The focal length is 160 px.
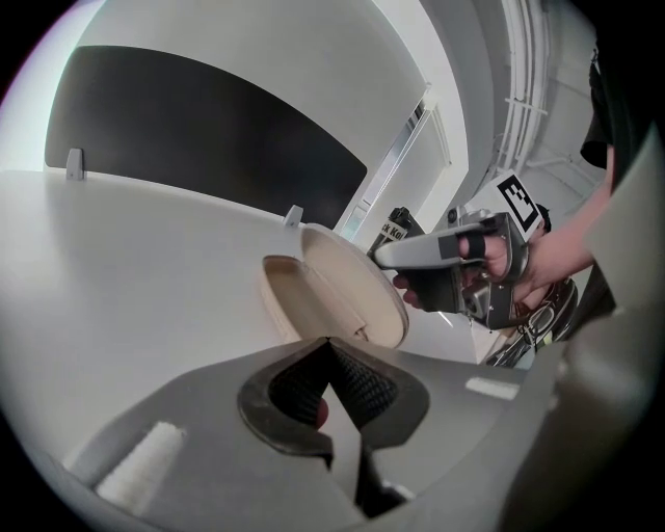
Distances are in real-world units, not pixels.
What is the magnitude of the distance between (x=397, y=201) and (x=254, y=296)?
45.75 inches

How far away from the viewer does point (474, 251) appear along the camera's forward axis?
0.11 metres

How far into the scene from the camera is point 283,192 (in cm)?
35.8

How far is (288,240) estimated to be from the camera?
34.4 cm

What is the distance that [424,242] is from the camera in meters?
0.12

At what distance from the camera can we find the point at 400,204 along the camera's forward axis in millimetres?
1101

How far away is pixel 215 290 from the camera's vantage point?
14.6 centimetres

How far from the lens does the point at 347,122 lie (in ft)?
1.59

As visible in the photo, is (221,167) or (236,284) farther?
(221,167)

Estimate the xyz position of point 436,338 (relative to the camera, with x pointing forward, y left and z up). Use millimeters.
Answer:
(333, -268, -190)

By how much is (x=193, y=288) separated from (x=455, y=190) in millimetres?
1816

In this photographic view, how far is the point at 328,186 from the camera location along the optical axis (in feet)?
1.35

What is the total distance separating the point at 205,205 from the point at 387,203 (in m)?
1.01

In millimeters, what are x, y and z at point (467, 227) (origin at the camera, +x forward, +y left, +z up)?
(109, -117, 32)

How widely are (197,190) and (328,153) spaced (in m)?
0.31

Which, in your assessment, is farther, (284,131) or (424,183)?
(424,183)

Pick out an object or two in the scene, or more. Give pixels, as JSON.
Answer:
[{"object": "glasses case", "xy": [333, 296]}, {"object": "white table", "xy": [136, 261]}]

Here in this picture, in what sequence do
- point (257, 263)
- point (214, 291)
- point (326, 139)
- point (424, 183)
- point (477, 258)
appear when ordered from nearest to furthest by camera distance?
1. point (477, 258)
2. point (214, 291)
3. point (257, 263)
4. point (326, 139)
5. point (424, 183)
